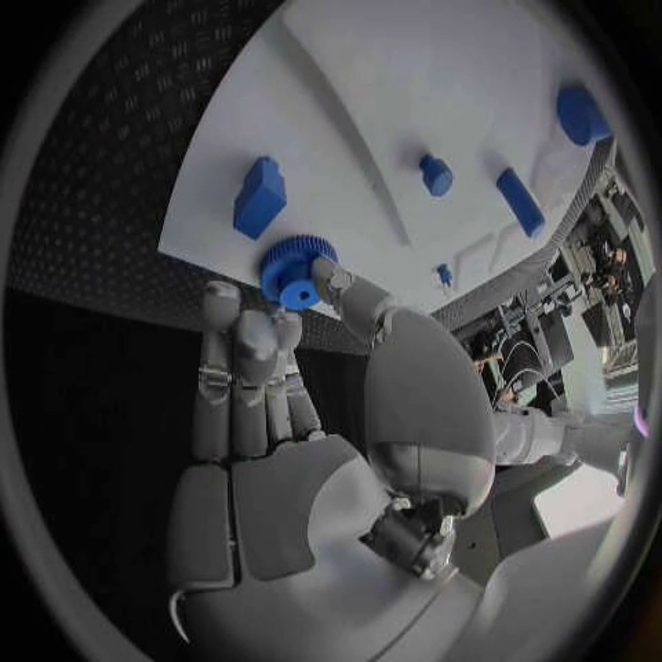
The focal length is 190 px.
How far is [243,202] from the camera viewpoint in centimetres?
6.3

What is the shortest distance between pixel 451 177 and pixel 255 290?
0.152 metres

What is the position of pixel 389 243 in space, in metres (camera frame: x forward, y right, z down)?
(0.139, 0.052, -0.056)

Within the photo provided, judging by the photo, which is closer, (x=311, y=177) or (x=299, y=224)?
(x=311, y=177)

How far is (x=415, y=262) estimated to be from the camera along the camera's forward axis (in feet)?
0.559

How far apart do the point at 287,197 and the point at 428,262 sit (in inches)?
6.17

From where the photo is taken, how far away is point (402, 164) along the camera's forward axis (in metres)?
0.070

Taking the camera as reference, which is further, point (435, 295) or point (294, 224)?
point (435, 295)

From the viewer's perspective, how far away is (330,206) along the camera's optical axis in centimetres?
10.0

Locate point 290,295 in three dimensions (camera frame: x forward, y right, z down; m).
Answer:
(0.128, -0.025, -0.019)

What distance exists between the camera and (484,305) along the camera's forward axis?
44.2cm

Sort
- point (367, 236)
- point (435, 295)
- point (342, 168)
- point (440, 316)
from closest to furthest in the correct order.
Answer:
1. point (342, 168)
2. point (367, 236)
3. point (435, 295)
4. point (440, 316)

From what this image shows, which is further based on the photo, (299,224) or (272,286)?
(272,286)

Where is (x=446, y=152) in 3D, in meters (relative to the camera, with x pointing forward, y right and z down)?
(0.064, 0.060, -0.070)

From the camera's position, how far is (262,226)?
2.72 inches

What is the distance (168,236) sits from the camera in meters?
0.081

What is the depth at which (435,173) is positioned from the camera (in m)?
0.062

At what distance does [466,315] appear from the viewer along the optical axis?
0.467 metres

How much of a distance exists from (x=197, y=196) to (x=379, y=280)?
0.166m

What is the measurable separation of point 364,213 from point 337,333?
0.663 ft

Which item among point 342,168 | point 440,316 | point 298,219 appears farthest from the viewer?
point 440,316

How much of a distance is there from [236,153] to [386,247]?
0.121 metres

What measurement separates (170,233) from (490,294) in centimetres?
57.7
